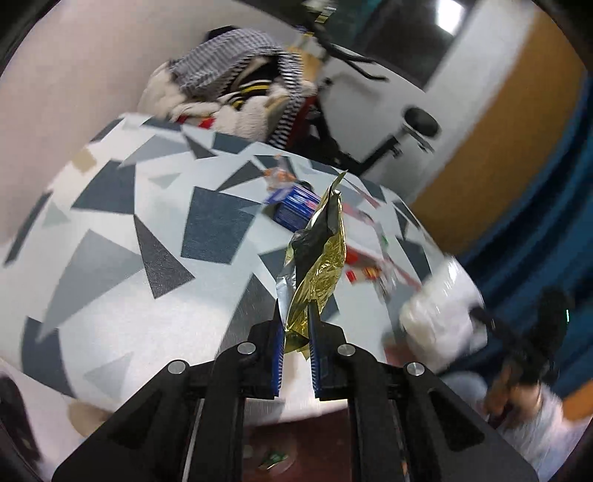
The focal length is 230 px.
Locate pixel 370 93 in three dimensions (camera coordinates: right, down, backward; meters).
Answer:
(0.463, -0.933, -1.106)

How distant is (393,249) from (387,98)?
1124mm

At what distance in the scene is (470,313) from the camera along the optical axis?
0.685 ft

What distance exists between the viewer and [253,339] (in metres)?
0.085

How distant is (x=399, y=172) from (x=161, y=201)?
1.329 metres

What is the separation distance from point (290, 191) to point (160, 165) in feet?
0.794

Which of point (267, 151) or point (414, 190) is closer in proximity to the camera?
point (267, 151)

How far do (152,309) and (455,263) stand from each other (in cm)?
35.6

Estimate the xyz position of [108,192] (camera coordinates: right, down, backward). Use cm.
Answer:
(-28.0, -8.1, -25.0)

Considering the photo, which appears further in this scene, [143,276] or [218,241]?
[218,241]

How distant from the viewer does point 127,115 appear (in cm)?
39.1

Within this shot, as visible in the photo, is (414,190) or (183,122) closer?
(183,122)

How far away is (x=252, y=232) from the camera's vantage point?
1.089ft

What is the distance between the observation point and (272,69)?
2.170ft

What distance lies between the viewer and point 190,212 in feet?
0.995

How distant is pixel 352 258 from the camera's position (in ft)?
1.208

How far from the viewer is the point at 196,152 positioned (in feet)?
1.356

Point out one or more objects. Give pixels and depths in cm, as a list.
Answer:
- table [122, 326]: 16.6 cm
- gold foil wrapper [319, 266]: 11.6 cm
